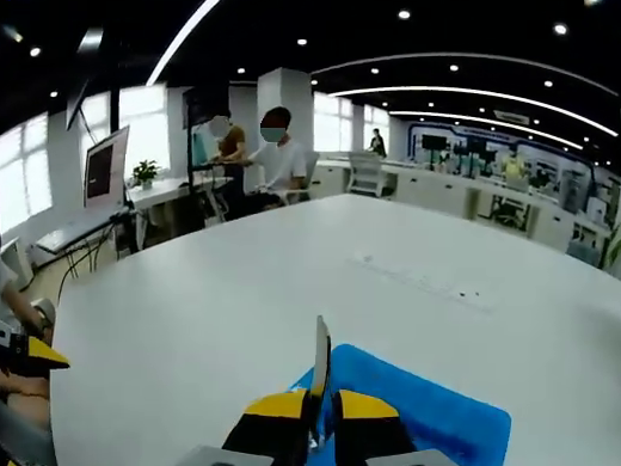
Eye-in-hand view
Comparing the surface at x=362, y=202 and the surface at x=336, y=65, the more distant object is the surface at x=336, y=65.
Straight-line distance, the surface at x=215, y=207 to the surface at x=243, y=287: 1.88 m.
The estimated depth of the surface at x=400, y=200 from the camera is 2.51 m.
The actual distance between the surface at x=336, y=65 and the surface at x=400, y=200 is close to 2.48 m.
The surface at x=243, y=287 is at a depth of 0.40 m.
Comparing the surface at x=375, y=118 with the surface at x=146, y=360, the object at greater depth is the surface at x=375, y=118.
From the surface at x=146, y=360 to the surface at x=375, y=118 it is 6.34 m.
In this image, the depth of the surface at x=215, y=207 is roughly 2.10 m.
